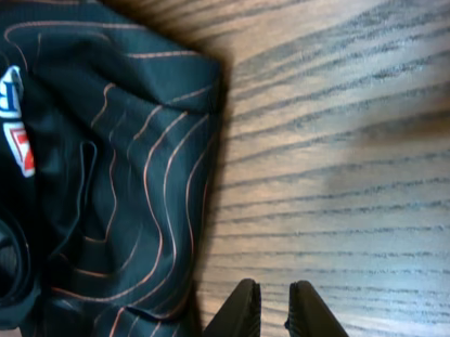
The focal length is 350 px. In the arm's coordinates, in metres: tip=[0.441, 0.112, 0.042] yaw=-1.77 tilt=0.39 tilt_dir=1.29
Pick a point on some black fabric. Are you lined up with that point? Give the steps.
Black fabric: pixel (101, 100)
Spot straight below the gripper: (321, 215)
Gap right in the picture ≈ -0.092 m
Gap up in the picture ≈ 0.040 m
Picture right, in the arm's axes = (cos(yaw), sin(yaw)) = (cos(-1.77), sin(-1.77)) = (-0.198, -0.980)
Picture up, in the arm's axes = (-sin(yaw), cos(yaw)) = (0.980, -0.198)
Move = gap right × picture right + gap up × picture up = -0.092 × (-0.198, -0.980) + 0.040 × (0.980, -0.198) = (0.057, 0.082) m
Target = tip + move = (0.441, 0.112) + (0.057, 0.082) = (0.498, 0.194) m
Length of the move = √(0.057² + 0.082²) = 0.100 m
Lined up (within 0.02 m)? 0.100 ≥ 0.02, so no
